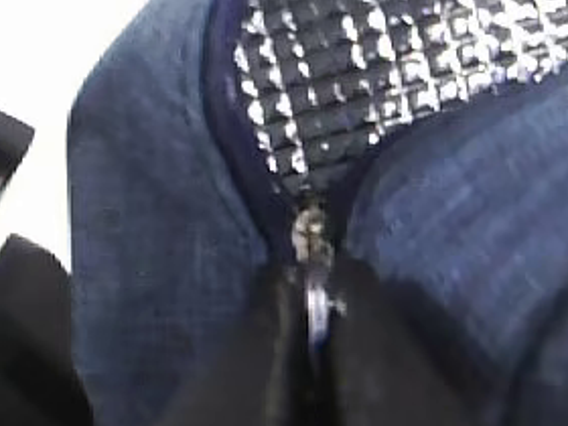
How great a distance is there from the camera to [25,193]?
39.6 centimetres

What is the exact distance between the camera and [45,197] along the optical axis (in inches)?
15.48

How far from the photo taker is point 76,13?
19.08 inches

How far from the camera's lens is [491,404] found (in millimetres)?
106

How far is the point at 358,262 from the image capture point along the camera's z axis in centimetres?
11.7

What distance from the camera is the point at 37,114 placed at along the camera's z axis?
431 mm
